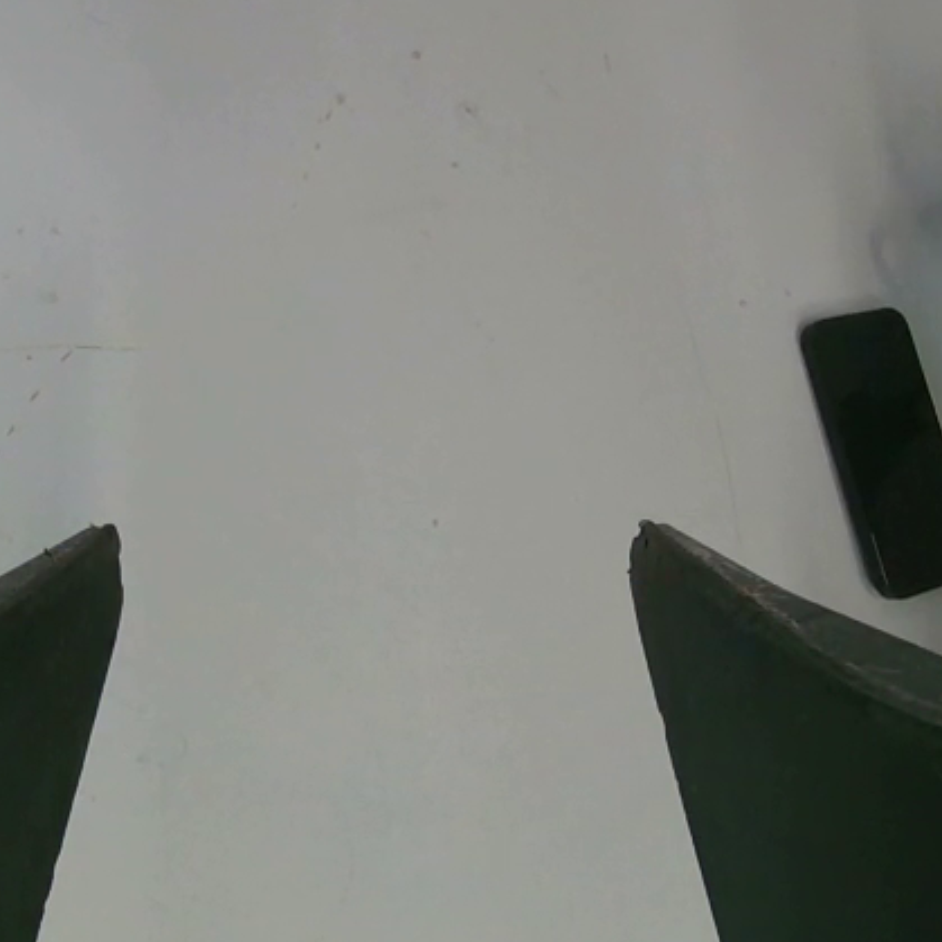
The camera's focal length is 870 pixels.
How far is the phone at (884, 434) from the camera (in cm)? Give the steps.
True span ≈ 14.6 cm
Edge pixels: (849, 316), (930, 588)
Span in pixels = √((930 − 849)² + (588 − 316)²) = 284 px
Distance = focal length × true span / span in pixels = 870 × 14.6 / 284 = 44.7 cm
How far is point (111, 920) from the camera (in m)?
0.30
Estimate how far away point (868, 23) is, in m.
0.51
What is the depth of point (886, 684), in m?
0.08
